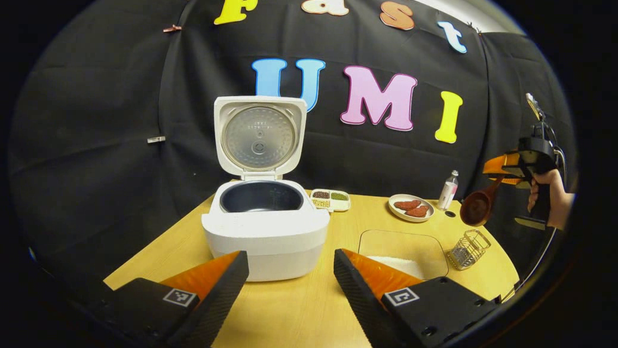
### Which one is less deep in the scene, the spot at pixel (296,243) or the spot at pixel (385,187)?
The spot at pixel (296,243)

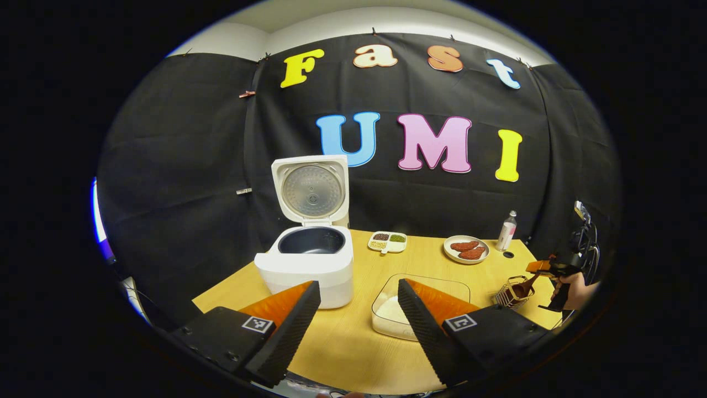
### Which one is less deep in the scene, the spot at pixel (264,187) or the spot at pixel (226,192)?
The spot at pixel (226,192)

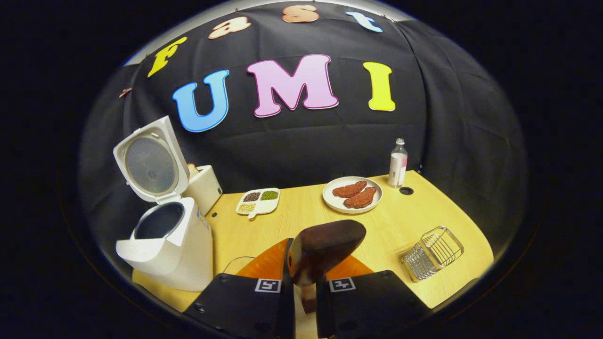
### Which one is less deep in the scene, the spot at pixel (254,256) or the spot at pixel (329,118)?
The spot at pixel (254,256)

